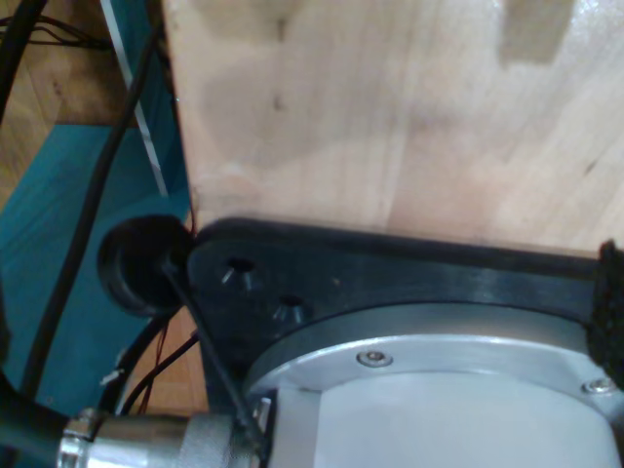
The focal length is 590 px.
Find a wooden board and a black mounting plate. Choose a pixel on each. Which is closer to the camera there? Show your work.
Wooden board: at (455, 119), depth ~ 10.2 cm
Black mounting plate: at (265, 280), depth ~ 13.4 cm
Depths: 10.2 < 13.4
Answer: wooden board
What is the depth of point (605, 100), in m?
0.10
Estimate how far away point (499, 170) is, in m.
0.11
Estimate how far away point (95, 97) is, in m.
0.98
